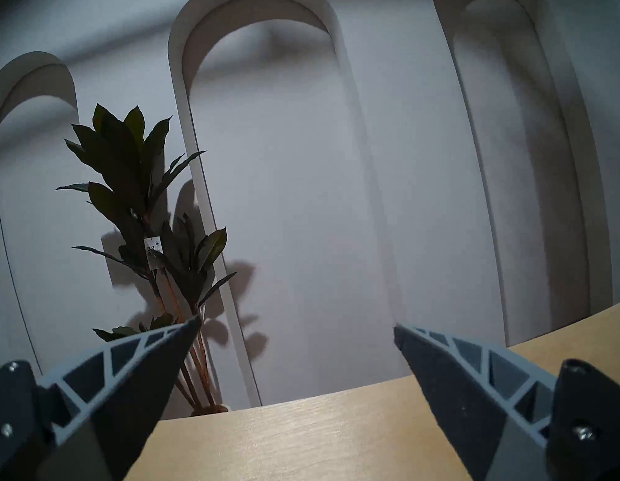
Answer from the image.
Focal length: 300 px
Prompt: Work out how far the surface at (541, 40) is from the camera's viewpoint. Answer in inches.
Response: Depth: 59.6 inches.

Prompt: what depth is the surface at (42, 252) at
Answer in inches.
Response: It's 57.5 inches away.

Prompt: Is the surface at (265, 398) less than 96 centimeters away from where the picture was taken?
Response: No

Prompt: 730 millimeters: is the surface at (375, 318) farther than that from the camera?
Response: Yes

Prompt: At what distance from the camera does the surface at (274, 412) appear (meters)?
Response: Approximately 0.366 meters.

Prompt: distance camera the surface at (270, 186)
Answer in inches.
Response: I'd say 59.6 inches.

